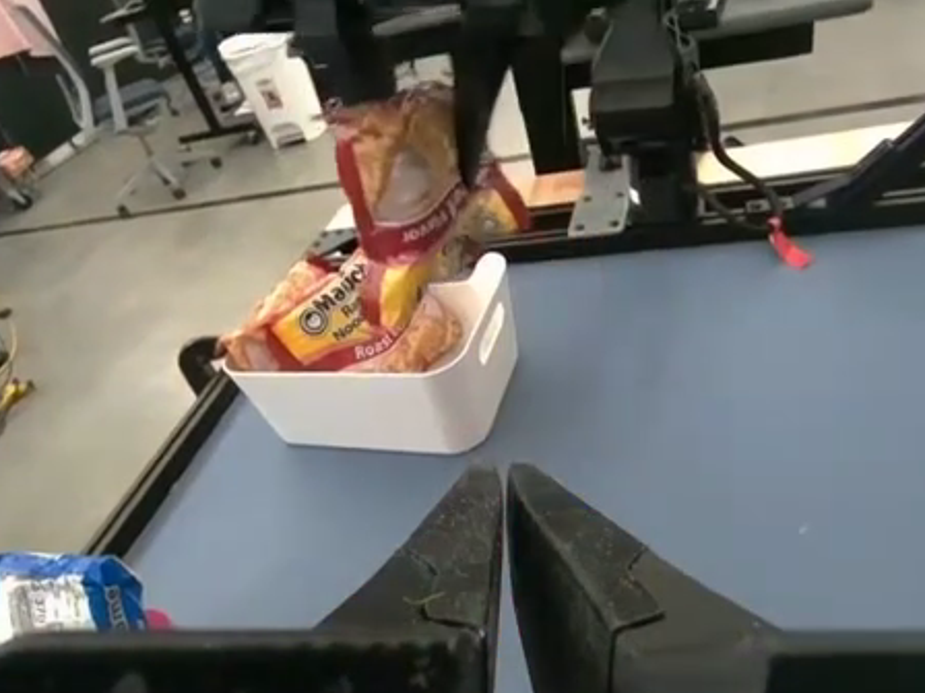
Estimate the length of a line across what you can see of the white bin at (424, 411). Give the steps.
Physical size ≈ 19.5 cm
Opposite edges: (281, 438), (515, 335)
Size in the image = √((515 − 281)² + (438 − 335)²) = 256 px
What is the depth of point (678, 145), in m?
0.538
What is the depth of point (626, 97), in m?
0.493
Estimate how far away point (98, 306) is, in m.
2.992
